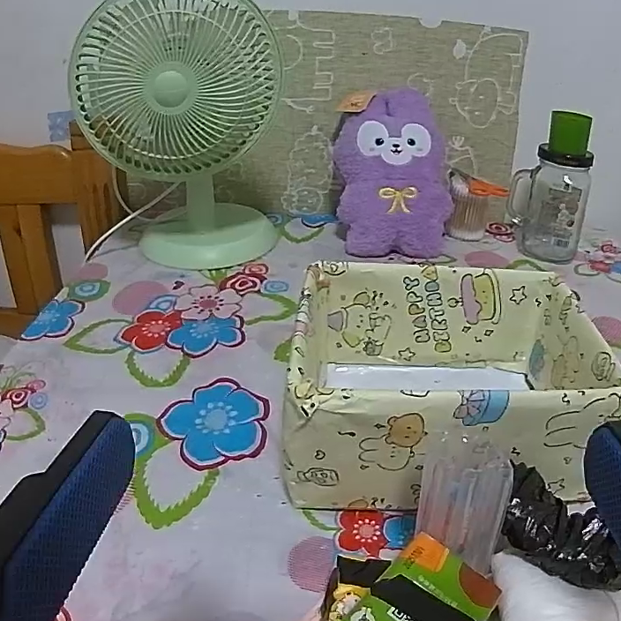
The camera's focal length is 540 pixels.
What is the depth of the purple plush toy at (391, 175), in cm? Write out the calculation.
Real size ≈ 13.5 cm
Endpoints: (339, 179), (448, 171)
Apparent size = √((448 − 339)² + (179 − 171)²) = 109 px
Depth = focal length × real size ÷ apparent size = 540 × 13.5 ÷ 109 = 66.9 cm
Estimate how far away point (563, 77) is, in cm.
70.3
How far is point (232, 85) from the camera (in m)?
0.489
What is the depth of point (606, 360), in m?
0.304
